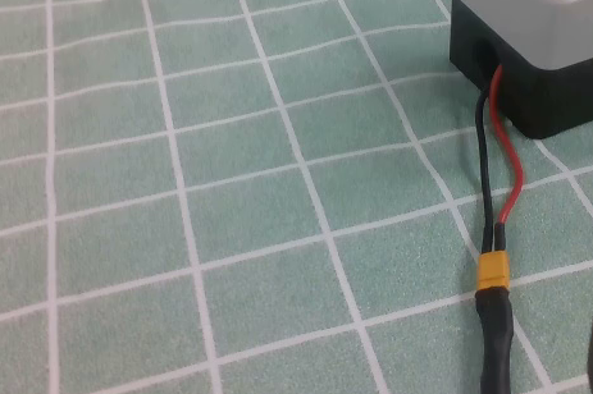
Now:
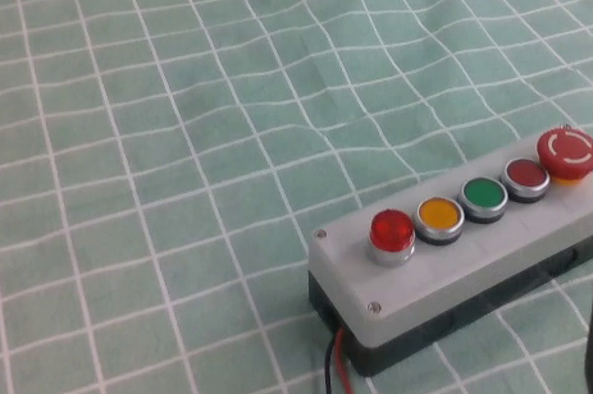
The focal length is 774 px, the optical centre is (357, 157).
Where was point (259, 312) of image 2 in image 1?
[382, 68]
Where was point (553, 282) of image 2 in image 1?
out of view
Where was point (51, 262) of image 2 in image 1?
[120, 16]
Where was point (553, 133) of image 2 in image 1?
out of view
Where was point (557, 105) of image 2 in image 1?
out of view
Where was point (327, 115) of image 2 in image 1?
out of view
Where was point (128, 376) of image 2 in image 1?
[206, 125]
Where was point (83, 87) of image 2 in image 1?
out of view
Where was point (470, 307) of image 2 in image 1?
out of view
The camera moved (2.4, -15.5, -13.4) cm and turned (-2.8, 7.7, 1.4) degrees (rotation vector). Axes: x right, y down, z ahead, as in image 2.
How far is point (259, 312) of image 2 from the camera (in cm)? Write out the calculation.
Same point in image 1: (382, 68)
Lens distortion: small
Corrected for the turn = (382, 68) rotated by (2.8, -7.7, -1.4) degrees = (275, 30)
Disparity in y = 30 - 312 = -282 px
Pixels from centre = 30 - 157 = -127 px
Depth = (focal length × move down - pixels from centre × move ahead) / disparity = (774 × (-15.5) - (-127) × (-13.4)) / (-282) = (-11997 - 1701.8) / (-282) = -13698.8 / (-282) = 48.6 cm
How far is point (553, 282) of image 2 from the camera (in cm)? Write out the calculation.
Same point in image 1: out of view, so can't triangulate
Depth by eye ≈ 50.9 cm
